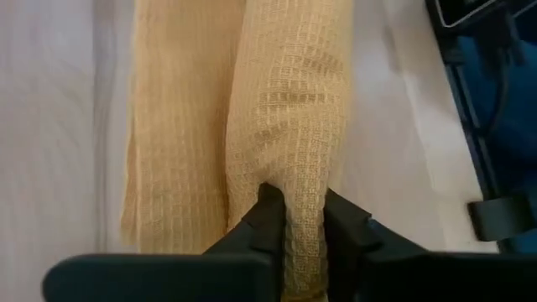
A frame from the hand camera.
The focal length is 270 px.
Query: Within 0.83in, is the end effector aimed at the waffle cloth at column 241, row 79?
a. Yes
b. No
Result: b
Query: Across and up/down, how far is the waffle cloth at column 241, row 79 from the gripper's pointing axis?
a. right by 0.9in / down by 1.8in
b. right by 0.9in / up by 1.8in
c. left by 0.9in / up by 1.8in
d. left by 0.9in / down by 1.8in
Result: c
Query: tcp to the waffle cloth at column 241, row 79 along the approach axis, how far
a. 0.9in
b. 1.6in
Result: a
